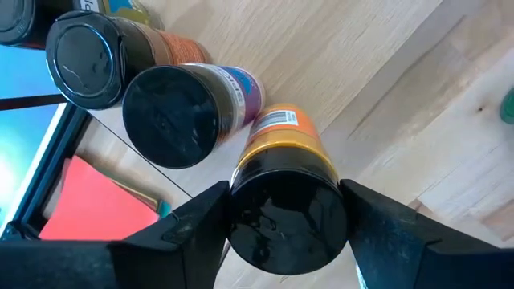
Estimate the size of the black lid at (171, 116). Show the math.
True size ≈ 4.1 cm
Opposite edges: (171, 66), (171, 167)
Size in pixels = 167 - 66 = 101 px
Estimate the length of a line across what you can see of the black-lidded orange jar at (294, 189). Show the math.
True size ≈ 3.5 cm
Opposite edges: (231, 189), (336, 189)
Size in pixels = 336 - 231 = 105 px
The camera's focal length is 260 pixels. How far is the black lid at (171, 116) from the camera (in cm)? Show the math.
Distance = focal length * true size / size in pixels = 260 * 4.1 / 101 = 10.6 cm
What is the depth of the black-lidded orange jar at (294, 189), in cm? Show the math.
Distance = focal length * true size / size in pixels = 260 * 3.5 / 105 = 8.7 cm
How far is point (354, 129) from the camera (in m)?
0.244
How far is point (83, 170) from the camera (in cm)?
29.9
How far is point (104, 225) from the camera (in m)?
0.309
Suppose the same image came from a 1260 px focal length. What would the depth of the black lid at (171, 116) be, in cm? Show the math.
Distance = focal length * true size / size in pixels = 1260 * 4.1 / 101 = 51.1 cm
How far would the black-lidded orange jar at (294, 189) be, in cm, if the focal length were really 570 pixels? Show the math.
Distance = focal length * true size / size in pixels = 570 * 3.5 / 105 = 19.0 cm
